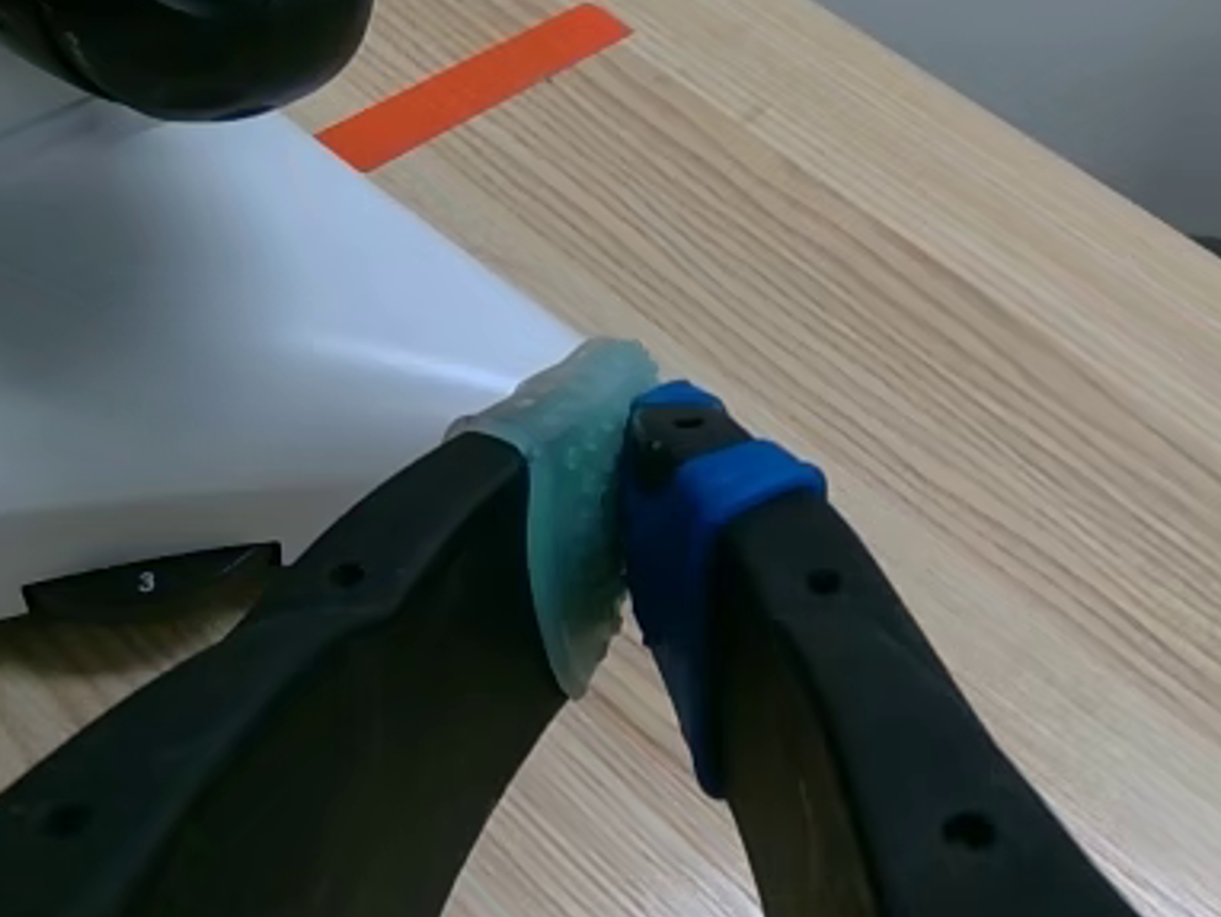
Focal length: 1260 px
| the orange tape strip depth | 35 cm. |
